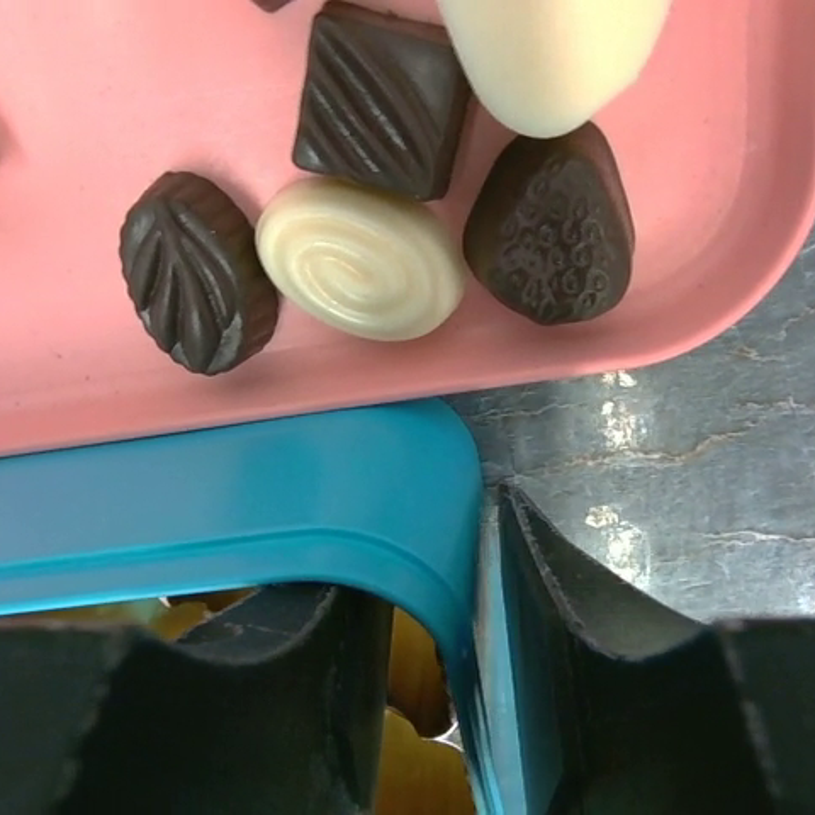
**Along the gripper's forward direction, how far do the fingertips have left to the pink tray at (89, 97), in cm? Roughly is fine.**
Still 3 cm.

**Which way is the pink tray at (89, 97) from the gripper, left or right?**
I'm going with left.

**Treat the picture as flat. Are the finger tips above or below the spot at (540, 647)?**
In the picture, the finger tips are above the spot at (540, 647).

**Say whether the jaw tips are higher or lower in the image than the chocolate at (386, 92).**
The jaw tips are lower in the image.

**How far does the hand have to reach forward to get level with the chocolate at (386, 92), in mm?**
25 mm forward.

